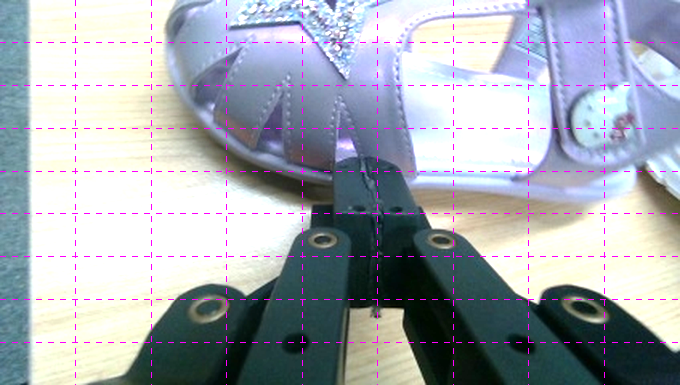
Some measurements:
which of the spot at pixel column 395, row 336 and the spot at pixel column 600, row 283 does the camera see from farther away The spot at pixel column 600, row 283.
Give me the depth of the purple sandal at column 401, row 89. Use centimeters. 10 centimeters.
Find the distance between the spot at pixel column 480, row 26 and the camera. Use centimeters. 17 centimeters.
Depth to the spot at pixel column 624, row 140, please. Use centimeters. 10 centimeters.
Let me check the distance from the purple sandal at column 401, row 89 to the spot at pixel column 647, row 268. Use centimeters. 13 centimeters.
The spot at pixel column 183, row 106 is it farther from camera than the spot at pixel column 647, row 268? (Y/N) N.
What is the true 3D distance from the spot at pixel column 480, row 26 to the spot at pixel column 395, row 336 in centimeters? 15 centimeters.
